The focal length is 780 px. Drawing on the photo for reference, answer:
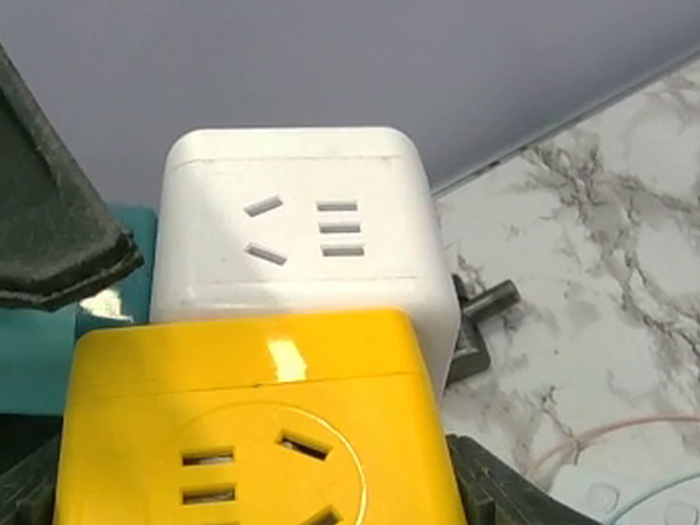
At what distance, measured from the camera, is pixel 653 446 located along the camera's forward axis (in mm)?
488

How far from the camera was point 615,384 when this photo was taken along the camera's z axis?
53.1 cm

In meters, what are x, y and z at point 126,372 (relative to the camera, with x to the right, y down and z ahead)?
(-0.035, 0.017, 0.119)

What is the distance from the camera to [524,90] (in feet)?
2.562

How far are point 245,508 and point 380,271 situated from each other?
0.054 m

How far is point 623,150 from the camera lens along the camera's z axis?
0.698 metres

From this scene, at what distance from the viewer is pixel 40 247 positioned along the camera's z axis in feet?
0.309

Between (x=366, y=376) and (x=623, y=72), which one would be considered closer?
(x=366, y=376)

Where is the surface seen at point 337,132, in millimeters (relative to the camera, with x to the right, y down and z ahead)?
(-3, -27, 172)

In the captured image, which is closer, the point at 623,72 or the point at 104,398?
the point at 104,398

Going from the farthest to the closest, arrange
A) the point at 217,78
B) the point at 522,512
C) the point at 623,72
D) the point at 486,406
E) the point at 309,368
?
1. the point at 623,72
2. the point at 217,78
3. the point at 486,406
4. the point at 309,368
5. the point at 522,512

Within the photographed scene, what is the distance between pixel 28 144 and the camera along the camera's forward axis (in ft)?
0.350

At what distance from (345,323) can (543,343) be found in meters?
0.471

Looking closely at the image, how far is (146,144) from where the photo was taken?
26.58 inches

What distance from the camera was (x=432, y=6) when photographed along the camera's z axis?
2.305 ft

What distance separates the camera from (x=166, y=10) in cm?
62.5

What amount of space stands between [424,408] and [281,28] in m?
0.589

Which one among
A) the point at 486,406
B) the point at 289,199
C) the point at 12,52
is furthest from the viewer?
the point at 12,52

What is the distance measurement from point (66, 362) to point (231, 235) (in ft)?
0.125

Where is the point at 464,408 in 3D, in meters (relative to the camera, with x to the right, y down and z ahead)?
(0.081, 0.105, 0.556)

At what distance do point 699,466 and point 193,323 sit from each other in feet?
1.411

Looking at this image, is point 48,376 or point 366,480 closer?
point 366,480
